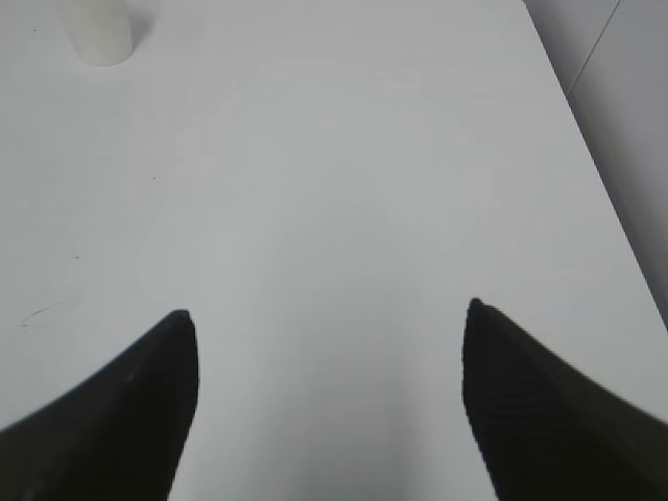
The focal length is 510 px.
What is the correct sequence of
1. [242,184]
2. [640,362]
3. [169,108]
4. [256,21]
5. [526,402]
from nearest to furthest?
[526,402] → [640,362] → [242,184] → [169,108] → [256,21]

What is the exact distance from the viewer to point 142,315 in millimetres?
347

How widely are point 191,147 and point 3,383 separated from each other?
0.226 m

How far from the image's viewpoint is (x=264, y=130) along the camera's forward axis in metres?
0.467

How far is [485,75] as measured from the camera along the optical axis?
21.48 inches

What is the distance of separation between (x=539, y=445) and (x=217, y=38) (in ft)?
1.792

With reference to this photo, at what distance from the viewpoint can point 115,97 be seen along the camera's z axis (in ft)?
1.565

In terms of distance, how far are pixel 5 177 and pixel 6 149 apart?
33mm

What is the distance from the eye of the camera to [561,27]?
0.589 m

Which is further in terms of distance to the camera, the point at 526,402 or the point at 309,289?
the point at 309,289

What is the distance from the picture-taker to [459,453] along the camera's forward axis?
1.018 feet

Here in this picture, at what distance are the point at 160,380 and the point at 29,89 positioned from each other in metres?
0.479

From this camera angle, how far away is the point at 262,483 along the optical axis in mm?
292

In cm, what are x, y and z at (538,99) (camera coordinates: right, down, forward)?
(20.6, -13.5, 52.7)

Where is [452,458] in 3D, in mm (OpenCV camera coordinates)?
(69, 136, 308)

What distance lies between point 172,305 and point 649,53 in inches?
17.34

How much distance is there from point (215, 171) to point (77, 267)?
130mm

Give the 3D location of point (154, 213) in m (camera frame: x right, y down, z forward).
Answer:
(-0.141, -0.014, 0.400)

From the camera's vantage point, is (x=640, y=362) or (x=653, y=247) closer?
(x=640, y=362)

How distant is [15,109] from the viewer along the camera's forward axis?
0.457 m

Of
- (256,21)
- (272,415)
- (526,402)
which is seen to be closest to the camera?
(526,402)

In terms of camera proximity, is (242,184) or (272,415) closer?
(272,415)

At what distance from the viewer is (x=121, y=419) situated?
0.081m
